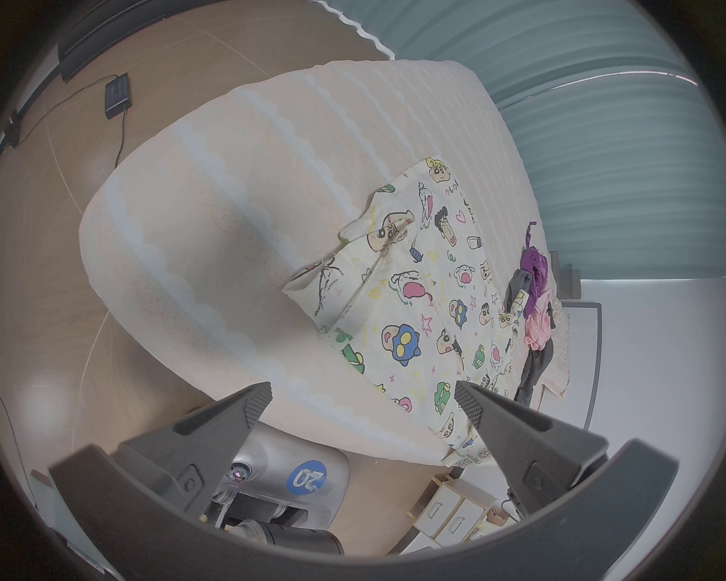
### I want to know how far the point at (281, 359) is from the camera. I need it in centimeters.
14.2 centimeters

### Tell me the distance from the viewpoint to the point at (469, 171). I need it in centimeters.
33.9 centimeters

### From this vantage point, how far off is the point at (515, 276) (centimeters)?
47.1 centimeters

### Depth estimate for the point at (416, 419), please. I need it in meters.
0.226 meters

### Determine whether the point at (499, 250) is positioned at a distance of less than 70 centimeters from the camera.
yes

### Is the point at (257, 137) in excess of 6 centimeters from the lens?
yes

